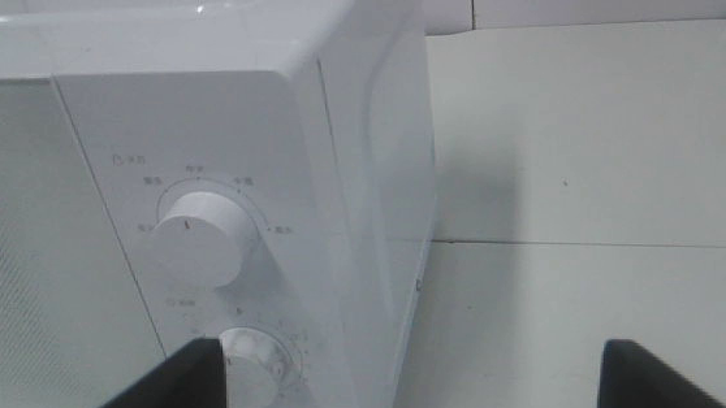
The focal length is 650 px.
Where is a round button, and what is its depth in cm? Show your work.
Location: (203, 239)
Edge pixels: (178, 280), (230, 201)
Size in pixels = √((230 - 178)² + (280 - 201)²) = 95 px
Actual size ≈ 4.0 cm
Distance from the camera = focal length × actual size / size in pixels = 650 × 4.0 / 95 = 27.4 cm
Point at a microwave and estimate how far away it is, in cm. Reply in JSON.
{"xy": [215, 135], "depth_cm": 24.7}
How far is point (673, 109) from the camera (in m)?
0.755
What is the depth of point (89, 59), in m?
0.255
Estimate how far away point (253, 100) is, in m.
0.237
